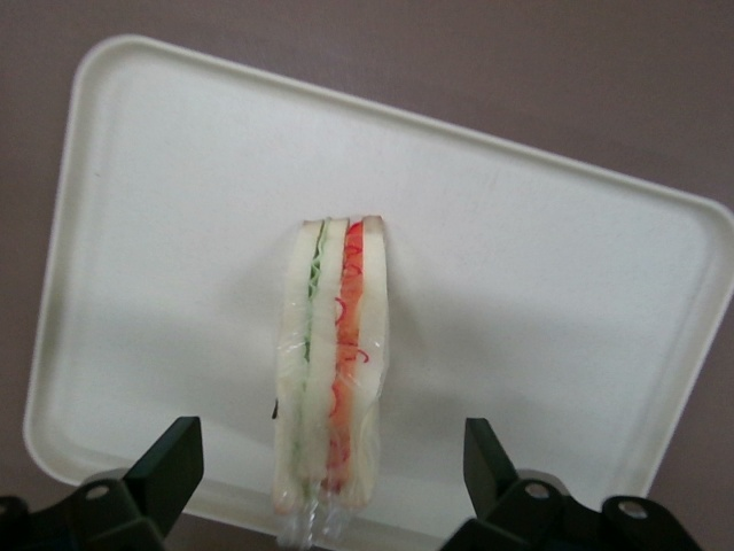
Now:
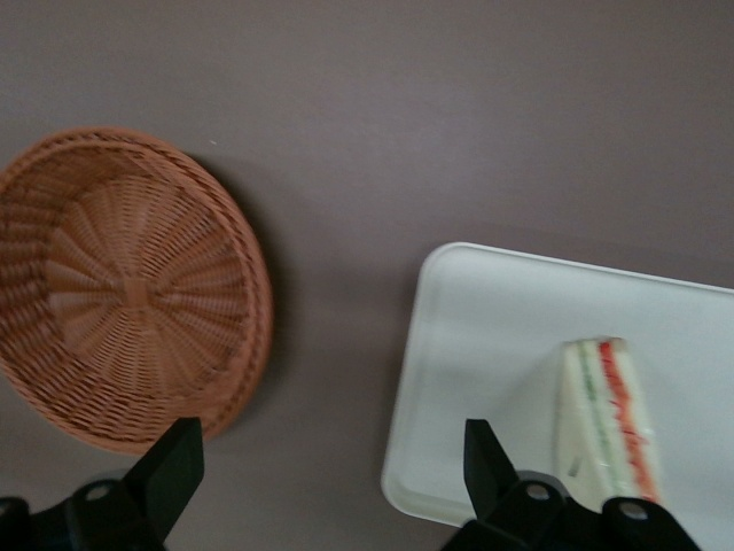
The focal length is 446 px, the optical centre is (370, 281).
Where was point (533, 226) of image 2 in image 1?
[261, 30]
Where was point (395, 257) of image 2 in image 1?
[44, 61]
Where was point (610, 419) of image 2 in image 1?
[328, 325]
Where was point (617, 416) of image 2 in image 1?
[338, 320]
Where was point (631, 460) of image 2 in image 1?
[333, 383]
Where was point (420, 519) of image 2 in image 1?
hidden
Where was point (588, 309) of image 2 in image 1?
[339, 171]
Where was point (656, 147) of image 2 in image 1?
out of view
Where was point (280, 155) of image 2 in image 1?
out of view
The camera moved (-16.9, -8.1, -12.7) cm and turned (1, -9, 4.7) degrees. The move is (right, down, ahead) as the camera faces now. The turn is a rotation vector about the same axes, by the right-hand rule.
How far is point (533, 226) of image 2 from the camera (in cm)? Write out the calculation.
Match in image 1: (261, 30)
Lens distortion: small
Corrected for the turn = (261, 30) rotated by (-1, 9, -4.7) degrees = (315, 54)
Parallax in x = 315 - 533 = -218 px
Pixels from centre = 315 - 370 = -55 px
Depth = (focal length * move right - pixels from centre * move ahead) / parallax = (446 * (-16.9) - (-55) * (-12.7)) / (-218) = (-7537.4 - 698.5) / (-218) = -8235.9 / (-218) = 37.8 cm
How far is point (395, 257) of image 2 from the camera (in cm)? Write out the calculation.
Match in image 1: (44, 61)
Lens distortion: small
Corrected for the turn = (44, 61) rotated by (-1, 9, -4.7) degrees = (129, 113)
Parallax in x = 129 - 395 = -266 px
Pixels from centre = 129 - 370 = -241 px
Depth = (focal length * move right - pixels from centre * move ahead) / parallax = (446 * (-16.9) - (-241) * (-12.7)) / (-266) = (-7537.4 - 3060.7) / (-266) = -10598.1 / (-266) = 39.8 cm
